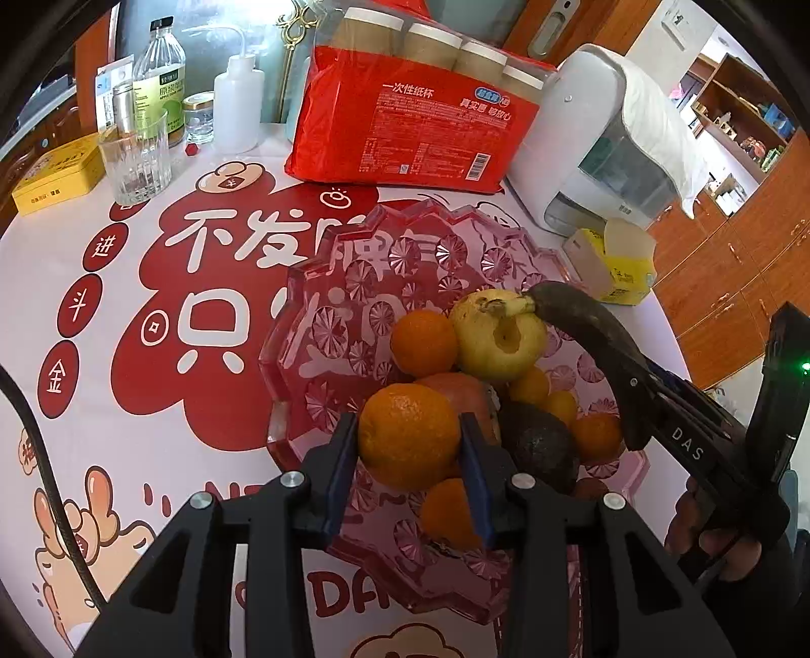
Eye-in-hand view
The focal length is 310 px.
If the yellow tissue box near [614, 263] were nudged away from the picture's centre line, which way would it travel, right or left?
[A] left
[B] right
B
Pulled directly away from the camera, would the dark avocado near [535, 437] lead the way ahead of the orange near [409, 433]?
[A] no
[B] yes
B
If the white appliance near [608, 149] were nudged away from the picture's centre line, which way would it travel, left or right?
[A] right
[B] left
A
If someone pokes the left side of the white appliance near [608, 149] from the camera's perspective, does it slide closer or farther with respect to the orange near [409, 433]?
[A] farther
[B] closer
A
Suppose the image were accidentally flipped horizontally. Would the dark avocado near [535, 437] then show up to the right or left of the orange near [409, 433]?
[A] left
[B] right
A
